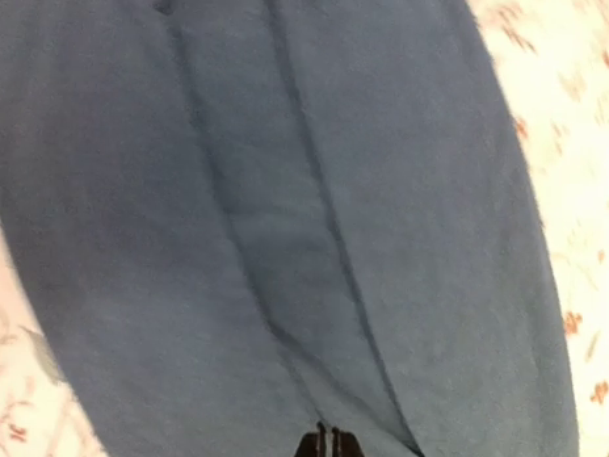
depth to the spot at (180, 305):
19.7 cm
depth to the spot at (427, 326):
21.3 cm
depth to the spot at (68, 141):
18.9 cm
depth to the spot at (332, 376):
20.7 cm
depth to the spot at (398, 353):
21.1 cm
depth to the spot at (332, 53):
20.4 cm
